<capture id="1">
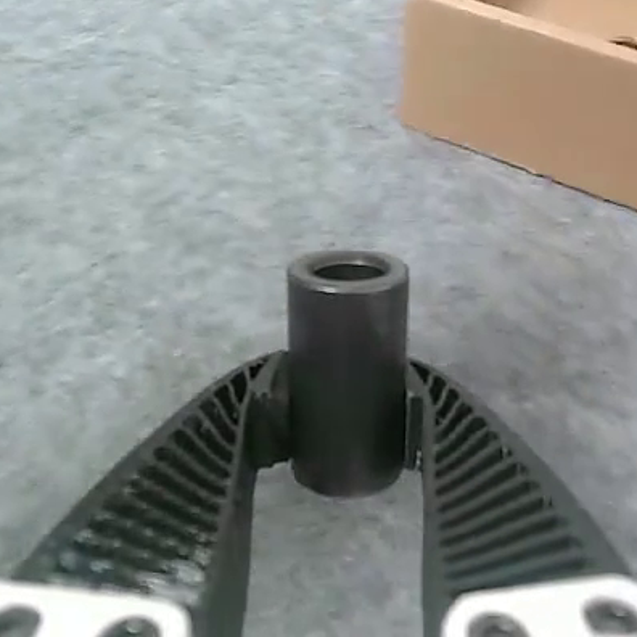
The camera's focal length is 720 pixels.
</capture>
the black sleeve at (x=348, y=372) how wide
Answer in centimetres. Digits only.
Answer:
2.0
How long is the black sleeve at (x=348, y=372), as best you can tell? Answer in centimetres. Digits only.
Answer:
4.3
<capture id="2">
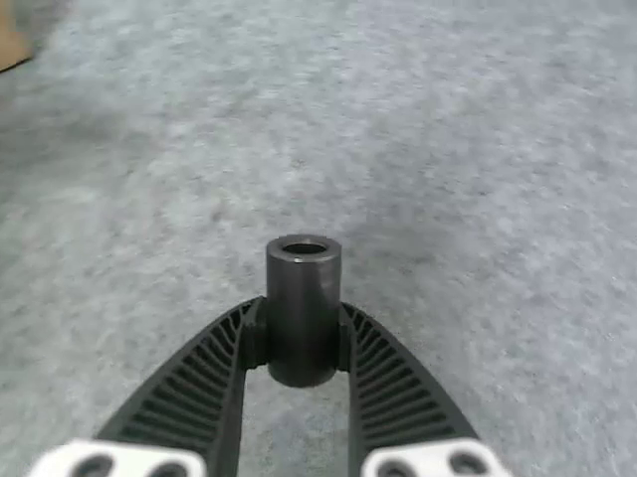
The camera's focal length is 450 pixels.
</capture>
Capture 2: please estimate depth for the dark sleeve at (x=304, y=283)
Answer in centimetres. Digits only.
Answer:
11.7
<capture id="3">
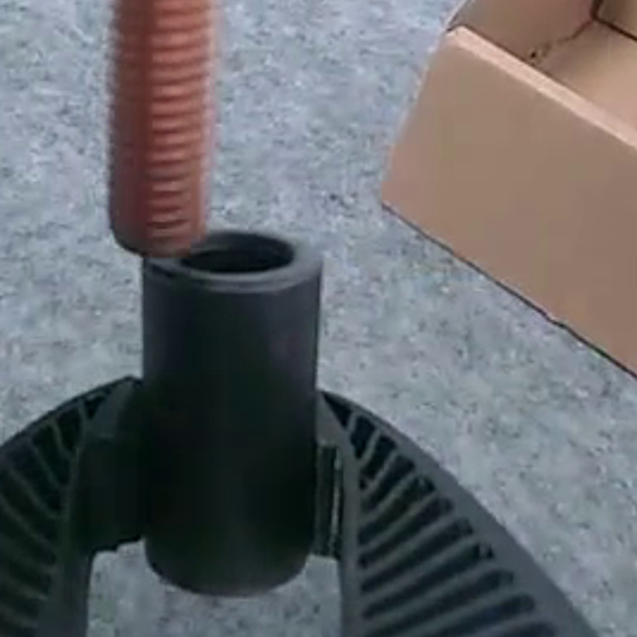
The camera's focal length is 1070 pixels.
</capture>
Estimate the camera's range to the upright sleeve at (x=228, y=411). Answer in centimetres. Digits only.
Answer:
11.8
